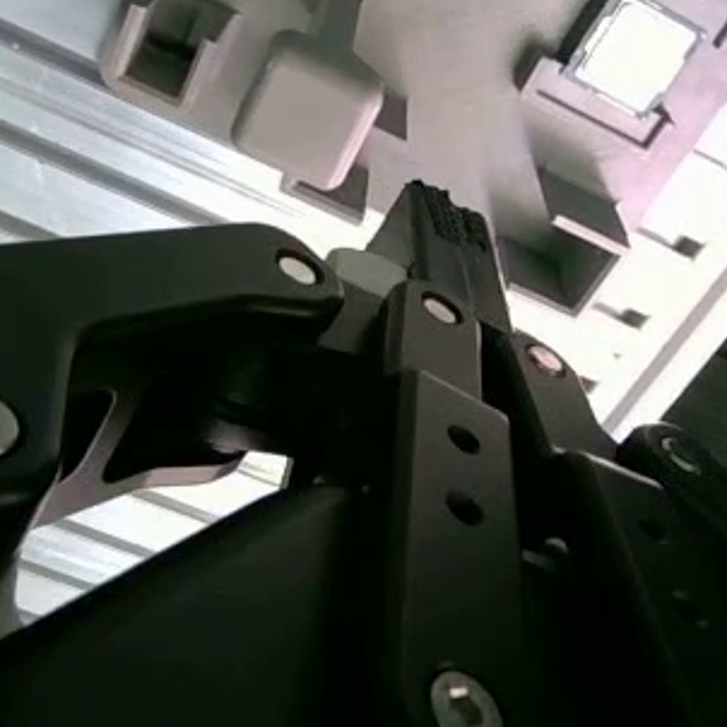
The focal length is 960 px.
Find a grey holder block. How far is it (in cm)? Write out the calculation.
Location: (167, 46)
Endpoints: (120, 26), (220, 62)
Span in the image = sqrt((220 - 120)^2 + (62 - 26)^2) = 106 px
Actual span ≈ 3.5 cm
Distance from the camera = focal length * actual span / span in the image = 960 * 3.5 / 106 = 31.7 cm
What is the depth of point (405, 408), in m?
0.10
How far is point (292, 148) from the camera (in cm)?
22.7
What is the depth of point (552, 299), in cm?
36.8
